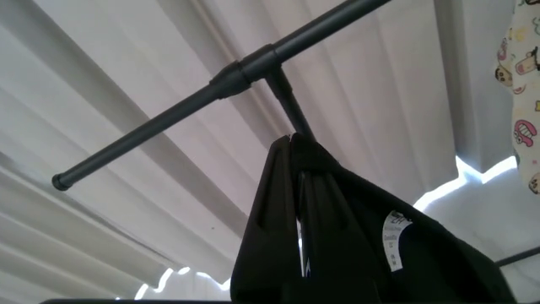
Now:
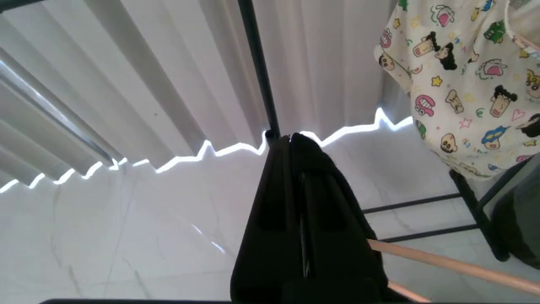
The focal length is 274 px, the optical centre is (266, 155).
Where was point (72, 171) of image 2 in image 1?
[146, 286]
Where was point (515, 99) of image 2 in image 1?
out of view
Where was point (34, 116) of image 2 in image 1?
[110, 241]
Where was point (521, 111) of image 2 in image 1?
out of view
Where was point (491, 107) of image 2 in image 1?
out of view
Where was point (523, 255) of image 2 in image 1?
out of view
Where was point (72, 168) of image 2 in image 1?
[144, 283]
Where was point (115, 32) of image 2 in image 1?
[167, 152]
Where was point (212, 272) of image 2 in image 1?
out of view
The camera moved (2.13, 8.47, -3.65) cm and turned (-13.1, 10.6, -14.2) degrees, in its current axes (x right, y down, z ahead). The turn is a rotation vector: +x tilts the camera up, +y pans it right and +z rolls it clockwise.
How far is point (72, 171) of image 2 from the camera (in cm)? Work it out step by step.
Match in image 1: (146, 286)
Lens distortion: small
Corrected for the turn = (146, 286) rotated by (13.1, -10.6, 14.2) degrees = (68, 186)
Parallax in y = 186 - 171 = 15 px
Pixels from centre = 186 - 155 = 31 px
Depth = (focal length × move down - pixels from centre × move ahead) / parallax = (274 × 8.47 - 31 × (-3.65)) / 15 = (2320.78 - (-113.15)) / 15 = 2433.93 / 15 = 162.3 cm
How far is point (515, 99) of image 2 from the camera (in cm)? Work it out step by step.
Match in image 1: out of view, so can't triangulate
Depth by eye ≈ 50.6 cm
